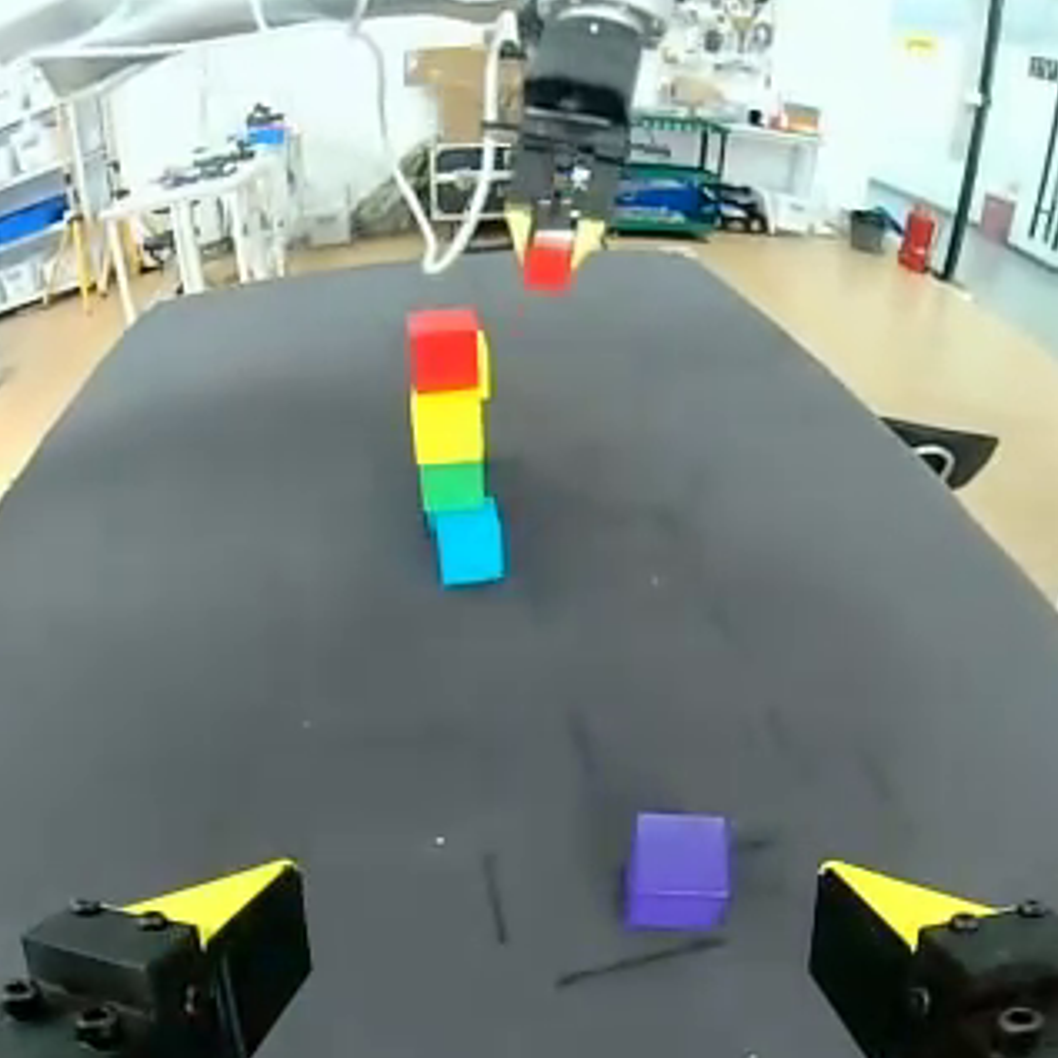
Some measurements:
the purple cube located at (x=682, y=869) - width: 3.3 centimeters
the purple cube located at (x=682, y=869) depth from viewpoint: 20.8 centimeters
